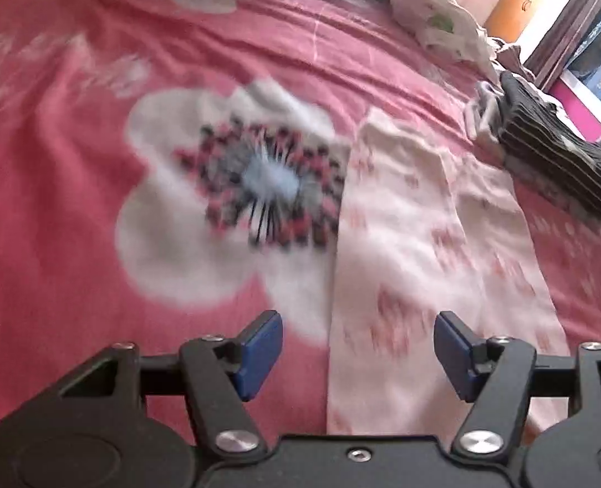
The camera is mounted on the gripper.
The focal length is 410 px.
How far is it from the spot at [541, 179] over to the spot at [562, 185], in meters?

0.028 meters

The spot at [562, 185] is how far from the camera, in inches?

16.0 inches

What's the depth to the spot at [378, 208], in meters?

0.283 meters

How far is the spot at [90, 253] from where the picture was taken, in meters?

0.188 meters

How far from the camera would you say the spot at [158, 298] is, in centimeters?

19.0 centimeters

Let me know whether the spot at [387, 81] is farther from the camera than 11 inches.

Yes

